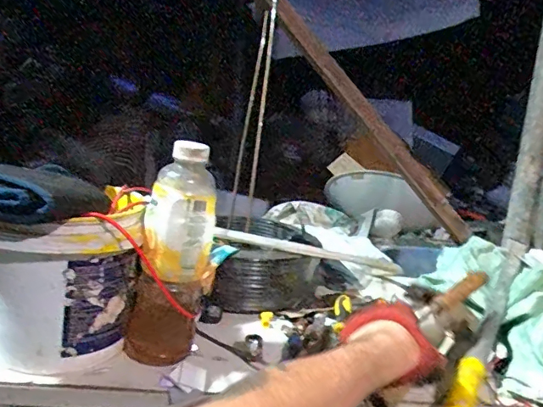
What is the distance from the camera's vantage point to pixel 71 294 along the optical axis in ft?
1.663

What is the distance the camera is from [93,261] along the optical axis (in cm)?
50.7

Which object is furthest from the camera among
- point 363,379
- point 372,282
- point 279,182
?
point 279,182

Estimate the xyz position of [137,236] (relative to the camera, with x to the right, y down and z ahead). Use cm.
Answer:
(-15.3, 3.8, 54.1)

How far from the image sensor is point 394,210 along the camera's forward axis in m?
1.761

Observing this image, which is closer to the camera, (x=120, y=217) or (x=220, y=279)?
(x=120, y=217)

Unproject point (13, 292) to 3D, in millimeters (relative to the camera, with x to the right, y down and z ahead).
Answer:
(-277, 95, 503)

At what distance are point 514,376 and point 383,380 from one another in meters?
0.237

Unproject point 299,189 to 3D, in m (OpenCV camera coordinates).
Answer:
(0.112, -0.058, 1.994)

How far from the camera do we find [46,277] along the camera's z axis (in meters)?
0.491

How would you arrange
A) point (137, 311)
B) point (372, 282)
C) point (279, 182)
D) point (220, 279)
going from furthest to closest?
point (279, 182), point (372, 282), point (220, 279), point (137, 311)

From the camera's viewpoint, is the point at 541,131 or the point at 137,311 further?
the point at 541,131

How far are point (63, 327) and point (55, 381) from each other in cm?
6.0

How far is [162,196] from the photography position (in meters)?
0.519

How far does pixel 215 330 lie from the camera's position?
678 millimetres

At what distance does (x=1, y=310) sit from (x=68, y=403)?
126 mm

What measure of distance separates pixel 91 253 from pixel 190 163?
14.4cm

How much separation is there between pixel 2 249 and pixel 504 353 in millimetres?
613

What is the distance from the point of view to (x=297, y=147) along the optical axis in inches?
73.44

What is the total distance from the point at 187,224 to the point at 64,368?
213 millimetres

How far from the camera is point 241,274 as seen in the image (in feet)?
2.339

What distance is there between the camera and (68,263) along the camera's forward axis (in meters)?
0.490

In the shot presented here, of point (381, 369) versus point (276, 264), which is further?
point (276, 264)
